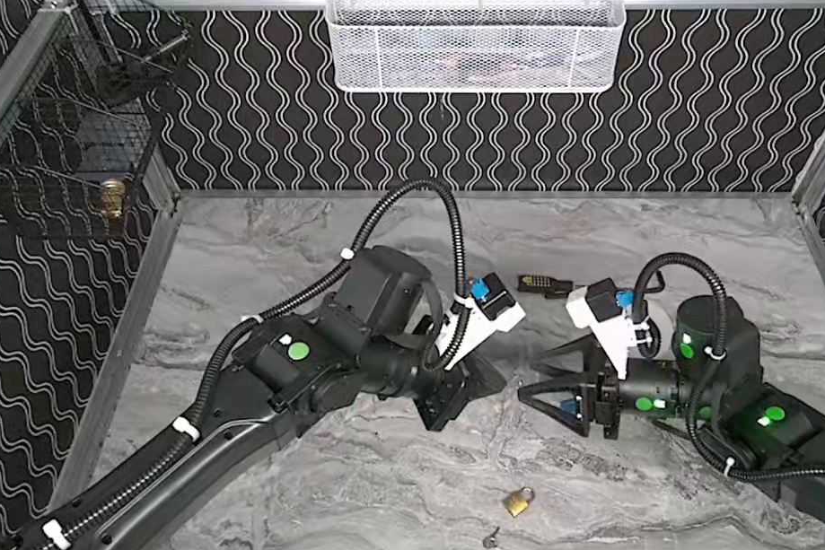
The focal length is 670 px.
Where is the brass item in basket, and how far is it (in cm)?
(111, 188), 82.4 cm
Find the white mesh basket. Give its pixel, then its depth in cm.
(451, 34), 129.1 cm
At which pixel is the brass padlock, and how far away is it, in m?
(517, 502), 0.864 m
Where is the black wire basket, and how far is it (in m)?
(69, 137), 0.951 m
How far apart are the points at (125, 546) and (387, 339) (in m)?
0.252
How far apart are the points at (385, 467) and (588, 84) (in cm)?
59.5
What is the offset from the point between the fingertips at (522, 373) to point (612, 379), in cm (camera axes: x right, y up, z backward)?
7.7, 0.6, 7.7
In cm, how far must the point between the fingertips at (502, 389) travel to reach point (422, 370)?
12.7
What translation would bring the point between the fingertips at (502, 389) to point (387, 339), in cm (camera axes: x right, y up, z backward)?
-11.0, 6.4, 10.5
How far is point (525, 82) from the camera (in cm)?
92.2
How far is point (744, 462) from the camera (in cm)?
57.0
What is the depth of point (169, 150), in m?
1.189
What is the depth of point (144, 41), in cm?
101.9
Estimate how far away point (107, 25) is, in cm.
98.9
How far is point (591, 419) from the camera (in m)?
0.646
